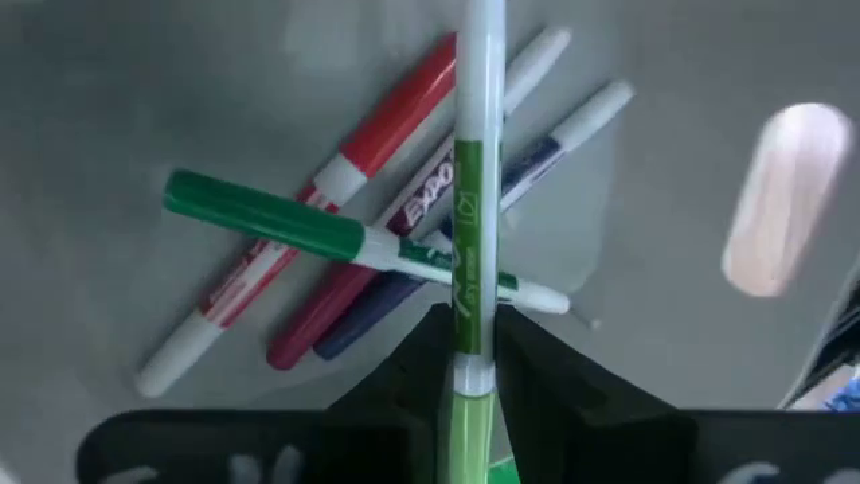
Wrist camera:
The red marker at (x=391, y=113): offset from the fingertips, in the hand frame? Measure in mm. Return JSON. Count right and down and forward as positive.
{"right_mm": -23, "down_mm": -47, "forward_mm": 36}

The green-and-white marker at (x=466, y=202): offset from the fingertips, in the hand frame? Measure in mm. Return JSON. Positive means right and down and forward.
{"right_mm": -3, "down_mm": -31, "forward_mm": -5}

